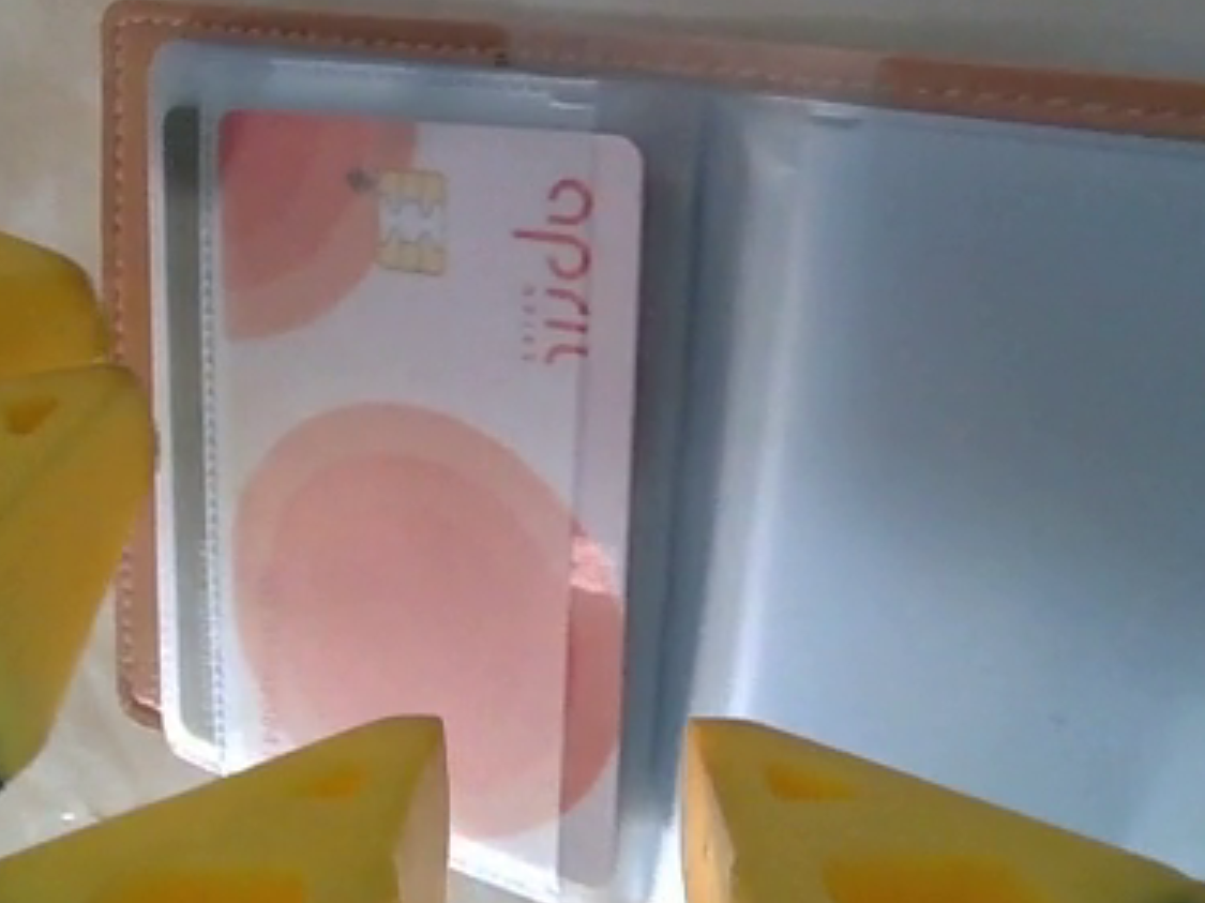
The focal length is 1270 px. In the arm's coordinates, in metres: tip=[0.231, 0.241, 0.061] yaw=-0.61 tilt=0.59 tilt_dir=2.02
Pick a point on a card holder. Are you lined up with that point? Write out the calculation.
Card holder: at (1106, 448)
Spot straight below the gripper: (775, 580)
Offset right in the image ≈ 0.030 m
Offset up in the image ≈ 0.017 m
Image right, in the arm's axes = (cos(yaw), sin(yaw)) = (cos(-0.61), sin(-0.61)) = (0.820, -0.573)
Image up, in the arm's axes = (-sin(yaw), cos(yaw)) = (0.573, 0.820)
Move = offset right · image right + offset up · image up = 0.030 · (0.820, -0.573) + 0.017 · (0.573, 0.820) = (0.034, -0.003) m
New position = tip + move = (0.231, 0.241) + (0.034, -0.003) = (0.265, 0.238) m
Length of the move = √(0.034² + (-0.003)²) = 0.034 m
Lined up (within 0.02 m)? 0.034 ≥ 0.02, so no
